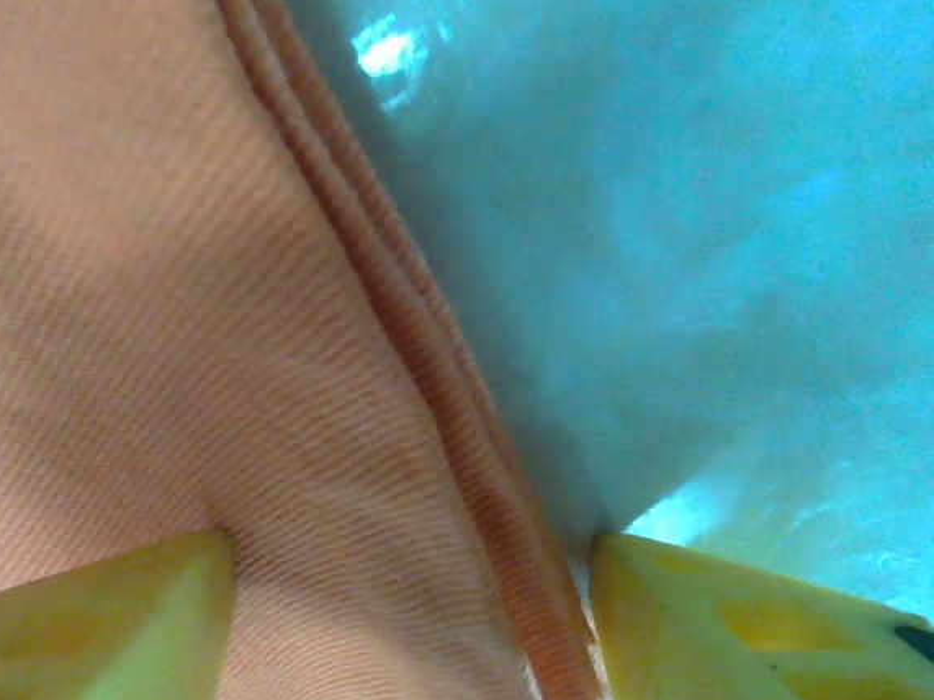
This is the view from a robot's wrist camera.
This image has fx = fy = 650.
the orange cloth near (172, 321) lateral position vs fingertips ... left: 0.028 m
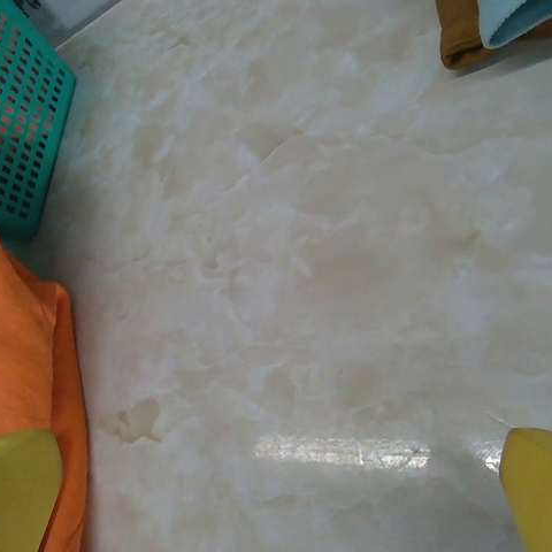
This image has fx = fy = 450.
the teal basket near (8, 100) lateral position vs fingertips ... left: 0.237 m
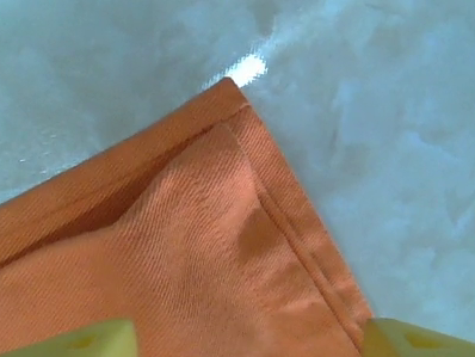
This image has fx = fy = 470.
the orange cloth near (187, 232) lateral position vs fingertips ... left: 0.022 m
